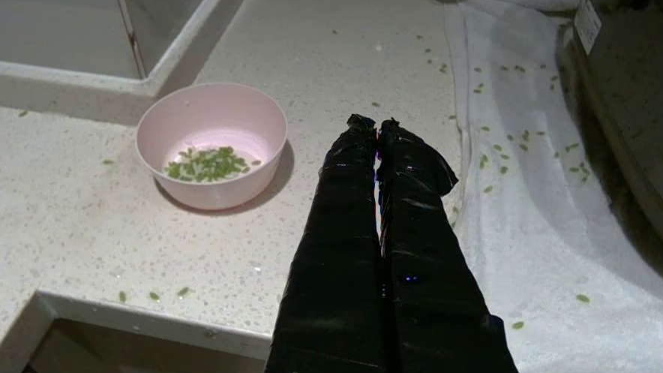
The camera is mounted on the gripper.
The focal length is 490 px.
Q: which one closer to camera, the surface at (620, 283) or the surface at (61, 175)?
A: The surface at (620, 283).
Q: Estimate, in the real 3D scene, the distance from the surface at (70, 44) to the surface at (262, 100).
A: Approximately 17.2 cm.
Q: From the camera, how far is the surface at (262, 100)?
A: Approximately 42.4 cm.
